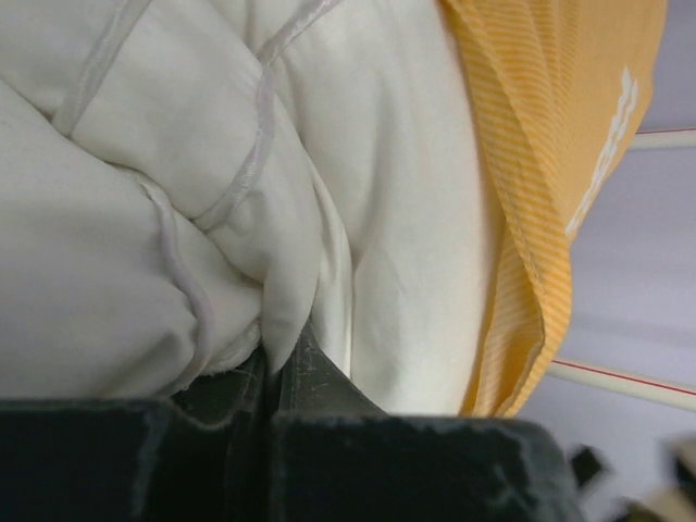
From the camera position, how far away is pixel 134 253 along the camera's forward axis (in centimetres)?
8.8

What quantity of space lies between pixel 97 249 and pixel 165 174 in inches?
0.82

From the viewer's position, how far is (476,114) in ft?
0.486

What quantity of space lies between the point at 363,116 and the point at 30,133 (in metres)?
0.078

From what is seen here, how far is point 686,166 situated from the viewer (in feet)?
2.254

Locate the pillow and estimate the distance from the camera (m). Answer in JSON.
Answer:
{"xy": [62, 219], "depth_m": 0.080}

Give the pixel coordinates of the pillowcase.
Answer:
(541, 164)

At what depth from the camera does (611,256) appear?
2.447 feet

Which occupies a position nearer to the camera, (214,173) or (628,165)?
(214,173)

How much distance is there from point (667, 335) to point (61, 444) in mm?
828

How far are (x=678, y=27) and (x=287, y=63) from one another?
790mm

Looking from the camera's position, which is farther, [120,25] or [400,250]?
[400,250]

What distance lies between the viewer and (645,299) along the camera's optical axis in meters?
0.720

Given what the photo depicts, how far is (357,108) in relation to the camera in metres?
0.125

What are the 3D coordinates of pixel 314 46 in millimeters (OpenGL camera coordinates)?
(-8, 53, -116)

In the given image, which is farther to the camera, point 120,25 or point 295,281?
point 295,281

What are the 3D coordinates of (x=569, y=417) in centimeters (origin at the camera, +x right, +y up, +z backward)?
(35.4, -25.2, -78.7)

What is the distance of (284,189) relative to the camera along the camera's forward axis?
10.4 cm

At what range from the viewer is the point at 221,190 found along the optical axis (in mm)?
98
